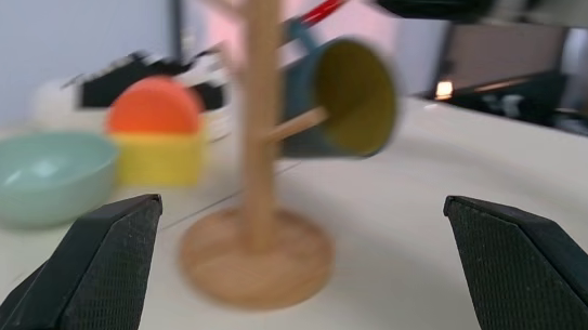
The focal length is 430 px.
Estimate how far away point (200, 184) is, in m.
0.463
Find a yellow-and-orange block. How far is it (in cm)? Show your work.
Position in the image: (154, 120)
Edge pixels: (107, 131), (204, 131)
Size in the image = 204 - 107 = 97 px
Actual size: about 10.2 cm
Distance = focal length * actual size / size in the image = 430 * 10.2 / 97 = 45.2 cm
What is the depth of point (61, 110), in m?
0.570
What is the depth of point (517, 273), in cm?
7.4
